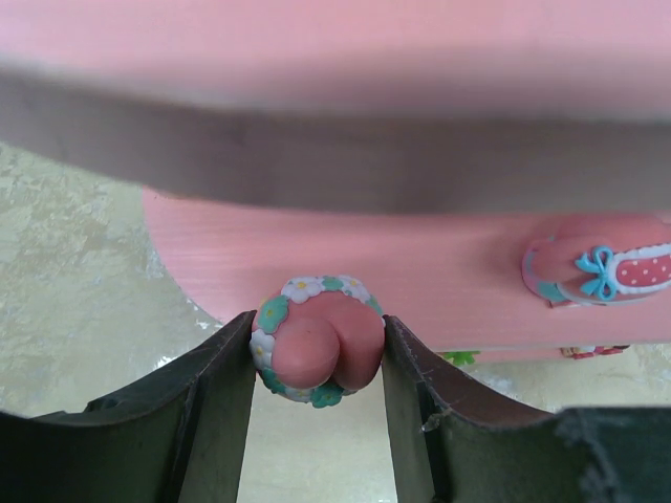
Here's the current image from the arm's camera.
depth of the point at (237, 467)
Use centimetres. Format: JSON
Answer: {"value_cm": 11.3}
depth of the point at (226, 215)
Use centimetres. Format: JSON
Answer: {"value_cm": 19.1}
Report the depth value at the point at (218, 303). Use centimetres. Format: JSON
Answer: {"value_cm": 17.9}
